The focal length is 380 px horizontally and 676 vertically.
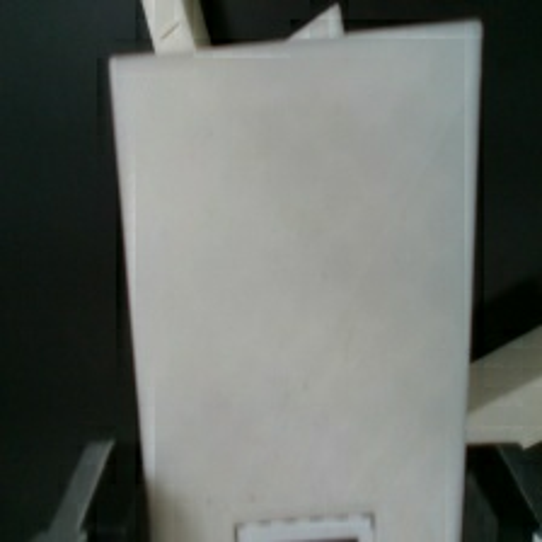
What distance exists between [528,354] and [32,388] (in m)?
0.33

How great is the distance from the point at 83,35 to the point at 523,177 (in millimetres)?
261

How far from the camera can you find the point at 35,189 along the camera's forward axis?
258 millimetres

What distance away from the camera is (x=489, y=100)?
0.676 ft

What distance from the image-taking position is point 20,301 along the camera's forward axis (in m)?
0.27

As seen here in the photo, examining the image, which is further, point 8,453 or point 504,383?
point 8,453

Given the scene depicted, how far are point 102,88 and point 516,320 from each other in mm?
260

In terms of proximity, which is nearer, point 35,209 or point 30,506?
point 35,209

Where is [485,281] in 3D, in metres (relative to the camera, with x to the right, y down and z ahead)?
(0.121, 0.005, 0.221)

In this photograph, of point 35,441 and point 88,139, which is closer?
point 88,139

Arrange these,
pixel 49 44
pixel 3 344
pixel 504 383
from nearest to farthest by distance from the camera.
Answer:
1. pixel 504 383
2. pixel 49 44
3. pixel 3 344

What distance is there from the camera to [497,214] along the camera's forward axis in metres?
0.21

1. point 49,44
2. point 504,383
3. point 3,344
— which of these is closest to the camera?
point 504,383

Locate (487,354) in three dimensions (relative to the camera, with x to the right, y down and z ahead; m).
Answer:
(0.125, 0.029, 0.226)

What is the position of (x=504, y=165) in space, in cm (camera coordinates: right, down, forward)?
(12.5, -3.1, 21.0)

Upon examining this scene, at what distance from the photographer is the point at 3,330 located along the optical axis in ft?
0.92

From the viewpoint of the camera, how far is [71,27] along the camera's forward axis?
0.24 metres

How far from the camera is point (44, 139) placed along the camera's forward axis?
251 millimetres

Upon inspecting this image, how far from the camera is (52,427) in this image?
0.29 meters

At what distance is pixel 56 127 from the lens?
24.9 cm

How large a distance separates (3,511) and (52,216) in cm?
15.5

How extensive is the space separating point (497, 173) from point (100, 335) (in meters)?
0.26

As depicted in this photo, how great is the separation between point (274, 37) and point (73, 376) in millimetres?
195
